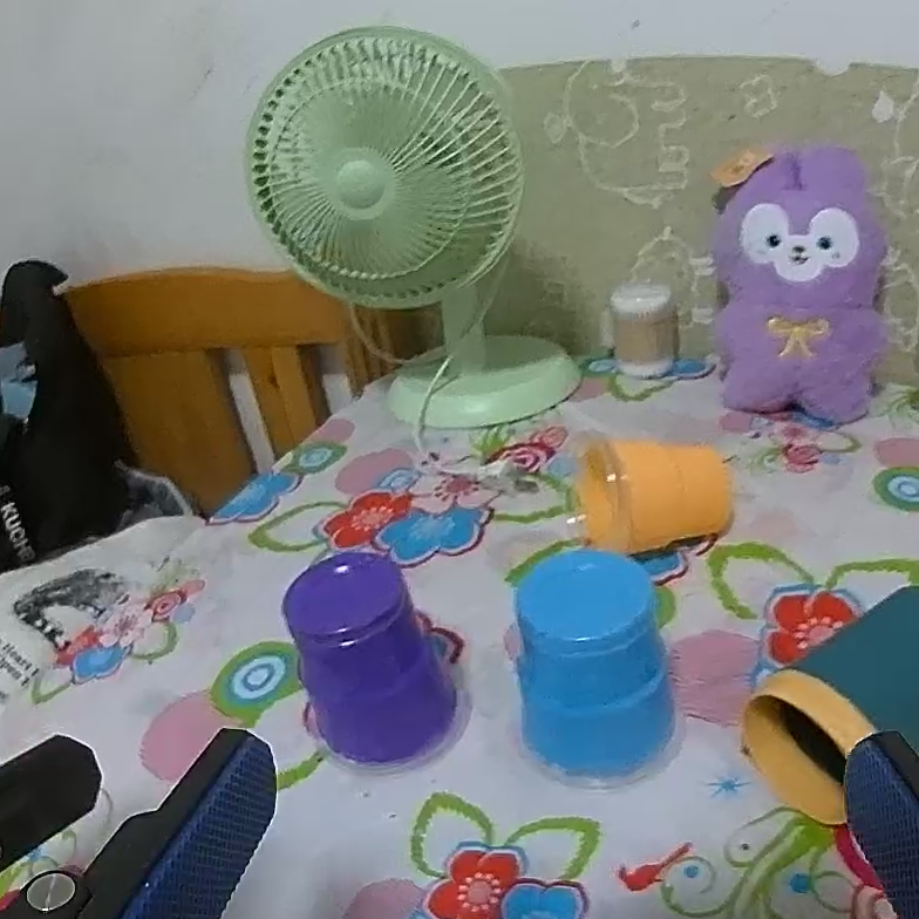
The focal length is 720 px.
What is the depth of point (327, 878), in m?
0.259
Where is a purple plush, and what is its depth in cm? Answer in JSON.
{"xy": [801, 239], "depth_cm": 49.2}
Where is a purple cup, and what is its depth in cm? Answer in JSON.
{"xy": [385, 699], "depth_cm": 28.4}
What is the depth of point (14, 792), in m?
0.106
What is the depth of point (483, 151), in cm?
43.0
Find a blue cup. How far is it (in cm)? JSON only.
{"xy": [593, 657], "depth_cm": 25.5}
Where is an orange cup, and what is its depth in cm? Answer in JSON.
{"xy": [645, 498], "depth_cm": 37.6}
